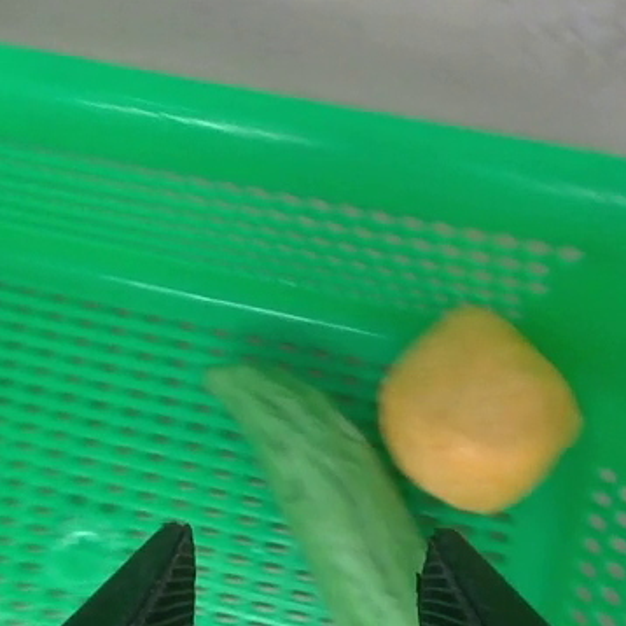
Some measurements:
A horizontal scan of the image sees the orange fruit at 476,413 before the cucumber. At which edge, left or right, does the scan finish? -> Left.
Rotate this picture by 180°. Which side is the orange fruit at 476,413 on relative to the cucumber, right or left? -> Left.
If the camera had to dodge the basket at 14,243, which way should it dodge, left or right? -> Right.
